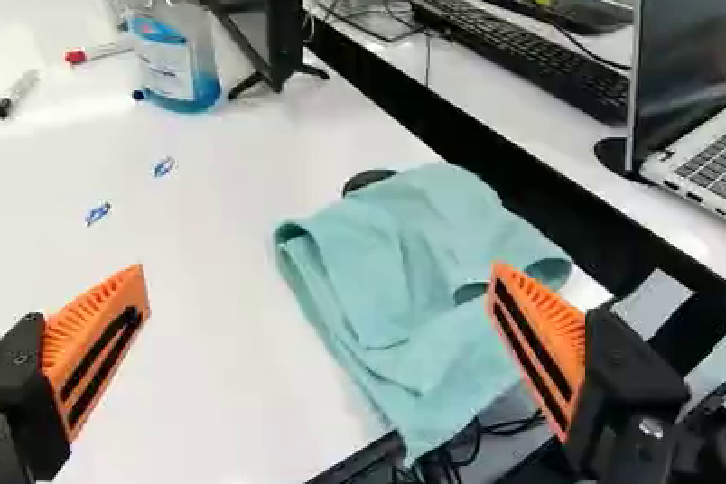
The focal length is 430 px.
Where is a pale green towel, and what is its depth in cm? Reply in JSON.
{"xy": [416, 280], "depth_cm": 33.2}
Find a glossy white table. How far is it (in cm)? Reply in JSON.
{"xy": [206, 381], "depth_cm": 29.0}
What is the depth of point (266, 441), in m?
0.263
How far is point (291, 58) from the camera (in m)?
0.533
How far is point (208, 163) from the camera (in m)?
0.483
